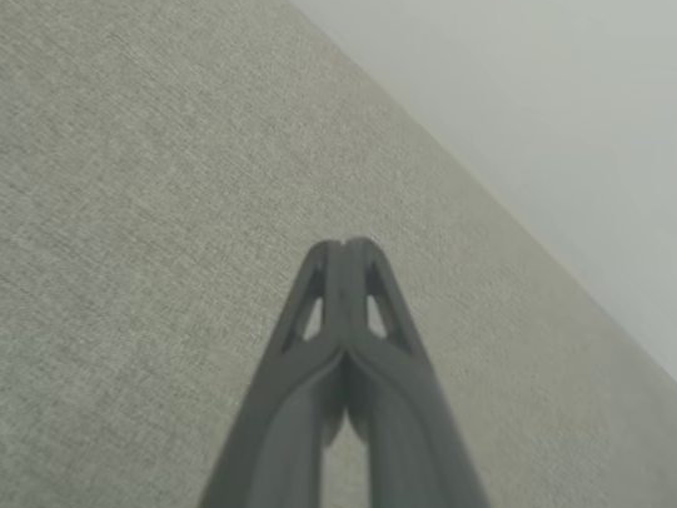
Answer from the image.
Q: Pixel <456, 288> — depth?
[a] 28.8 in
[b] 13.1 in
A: b
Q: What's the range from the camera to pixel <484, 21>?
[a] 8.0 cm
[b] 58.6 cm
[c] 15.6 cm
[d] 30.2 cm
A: b
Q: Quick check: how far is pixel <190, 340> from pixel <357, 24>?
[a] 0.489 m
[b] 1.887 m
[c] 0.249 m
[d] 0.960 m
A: a
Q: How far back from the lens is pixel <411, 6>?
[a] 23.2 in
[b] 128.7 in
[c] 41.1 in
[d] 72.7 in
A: a
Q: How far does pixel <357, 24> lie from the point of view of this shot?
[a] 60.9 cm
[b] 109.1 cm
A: a
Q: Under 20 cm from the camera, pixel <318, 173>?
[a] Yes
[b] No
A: b
